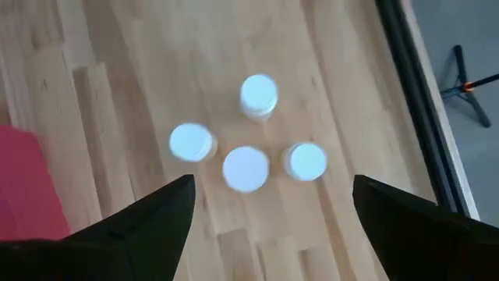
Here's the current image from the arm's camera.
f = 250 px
Prompt: The pale pill bottle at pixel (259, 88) won't move. To reach it, does the white cap at pixel (245, 168) go up or down in the image?
Response: up

Prompt: Is the width of the white cap at pixel (245, 168) larger than 0.1 meters? Write 1 for yes and 0 for no.
Response: 0

